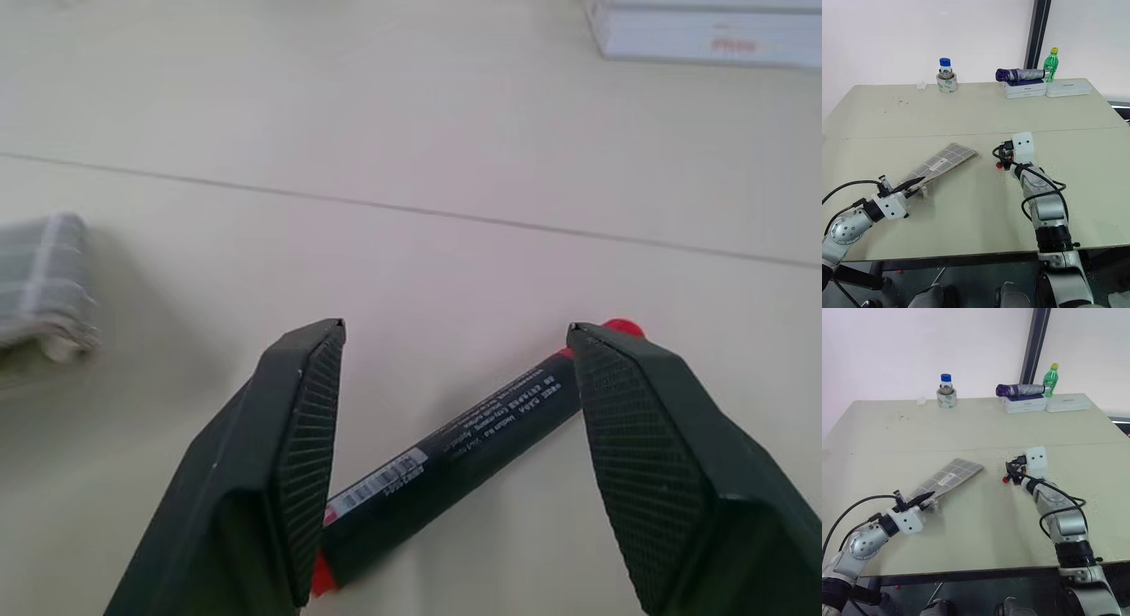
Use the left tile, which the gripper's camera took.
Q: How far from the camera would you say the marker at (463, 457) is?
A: approximately 4.9 inches
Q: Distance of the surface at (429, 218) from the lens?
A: approximately 8.4 inches
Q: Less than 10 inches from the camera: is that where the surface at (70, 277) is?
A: yes
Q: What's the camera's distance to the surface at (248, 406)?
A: approximately 2.6 inches
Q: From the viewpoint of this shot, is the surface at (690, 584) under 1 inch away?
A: no
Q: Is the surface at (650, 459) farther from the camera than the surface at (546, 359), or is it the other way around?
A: the surface at (546, 359)
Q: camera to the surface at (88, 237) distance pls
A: approximately 7.9 inches
